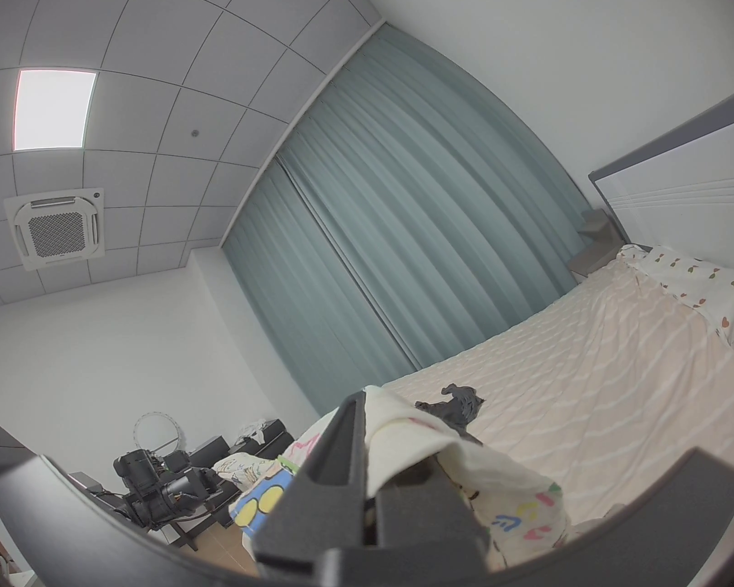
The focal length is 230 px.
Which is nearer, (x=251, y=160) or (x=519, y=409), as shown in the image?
(x=519, y=409)

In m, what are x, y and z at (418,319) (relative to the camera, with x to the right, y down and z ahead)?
(0.412, 0.208, 1.873)

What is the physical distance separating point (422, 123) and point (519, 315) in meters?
1.56

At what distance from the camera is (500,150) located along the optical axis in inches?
50.46

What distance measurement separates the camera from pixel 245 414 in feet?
8.07

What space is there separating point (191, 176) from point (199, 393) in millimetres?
2312

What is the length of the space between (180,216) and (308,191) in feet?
4.92

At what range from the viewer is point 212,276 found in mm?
2700

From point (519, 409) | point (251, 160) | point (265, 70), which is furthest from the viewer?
point (251, 160)

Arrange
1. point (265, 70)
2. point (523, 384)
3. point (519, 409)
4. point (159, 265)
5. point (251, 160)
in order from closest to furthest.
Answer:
1. point (519, 409)
2. point (523, 384)
3. point (265, 70)
4. point (251, 160)
5. point (159, 265)

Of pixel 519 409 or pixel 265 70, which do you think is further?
pixel 265 70

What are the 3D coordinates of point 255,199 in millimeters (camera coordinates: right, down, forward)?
(-1302, -1085, 2450)

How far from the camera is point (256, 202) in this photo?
2464mm

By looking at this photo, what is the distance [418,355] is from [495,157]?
161.7cm

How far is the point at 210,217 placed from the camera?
7.861ft

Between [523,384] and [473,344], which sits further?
[473,344]

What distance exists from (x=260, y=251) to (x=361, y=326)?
1.50 metres

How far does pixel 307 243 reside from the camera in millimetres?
2211

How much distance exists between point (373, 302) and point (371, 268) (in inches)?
11.56

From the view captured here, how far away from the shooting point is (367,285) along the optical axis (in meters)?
2.01

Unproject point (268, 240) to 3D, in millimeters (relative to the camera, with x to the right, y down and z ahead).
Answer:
(-1108, -579, 2480)

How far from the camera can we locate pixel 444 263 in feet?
5.47

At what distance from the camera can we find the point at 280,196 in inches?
88.76
